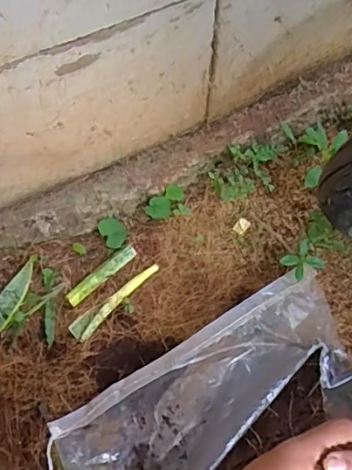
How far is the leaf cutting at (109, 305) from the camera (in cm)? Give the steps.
Opposite edges: (77, 339), (153, 264)
Actual size ≈ 13.2 cm
Apparent size = sqrt((153 - 77)^2 + (339 - 264)^2) = 107 px
Focal length ≈ 490 px
Distance = focal length * actual size / apparent size = 490 * 13.2 / 107 = 60.4 cm
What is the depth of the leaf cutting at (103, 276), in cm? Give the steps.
Opposite edges: (68, 302), (133, 247)
Actual size ≈ 10.7 cm
Apparent size = sqrt((133 - 68)^2 + (302 - 247)^2) = 85 px
Distance = focal length * actual size / apparent size = 490 * 10.7 / 85 = 61.7 cm
